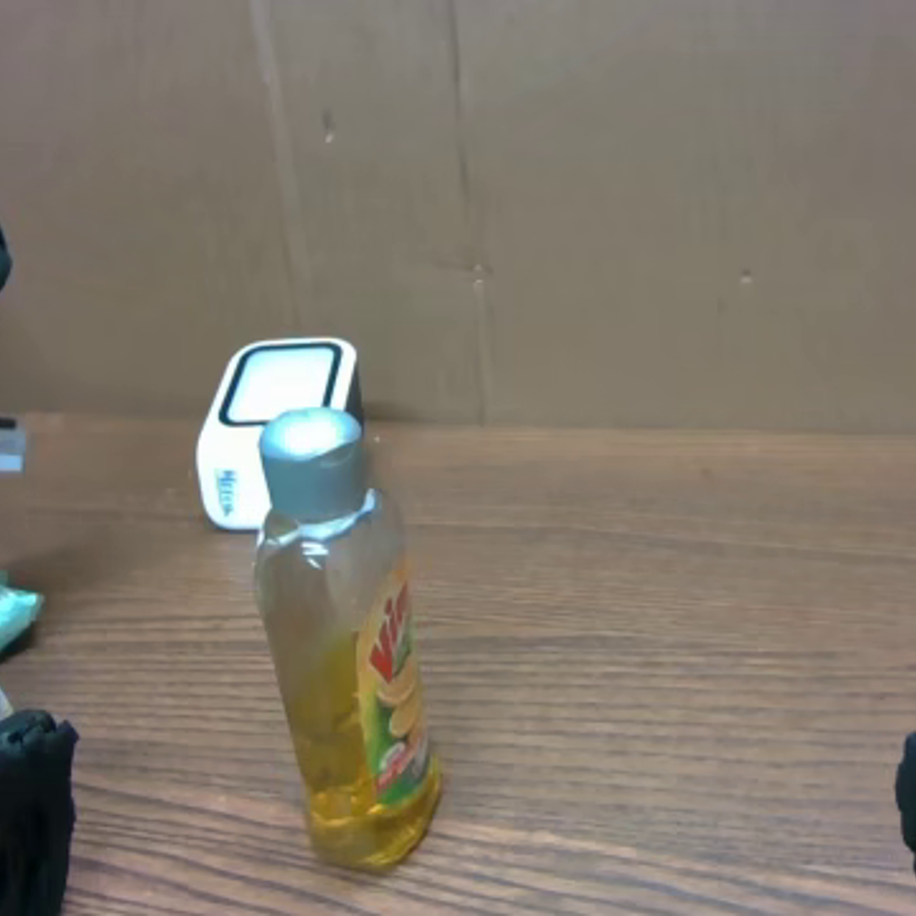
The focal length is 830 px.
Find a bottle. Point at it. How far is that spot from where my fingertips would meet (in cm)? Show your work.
Where the fingertips would meet: at (504, 757), depth ≈ 9.5 cm
Bottle: at (329, 555), depth ≈ 24.9 cm
Forward = object depth - fingertip depth = 24.9 - 9.5 = 15.4 cm
Right of the fingertips ≈ -5.3 cm
Down from the fingertips ≈ -0.4 cm
Distance = sqrt(forward^2 + right^2 + down^2) = sqrt(15.4^2 + (-5.3)^2 + (-0.4)^2) = 16.3 cm
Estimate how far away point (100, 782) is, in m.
0.338
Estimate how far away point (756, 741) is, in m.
0.337
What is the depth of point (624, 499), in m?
0.528
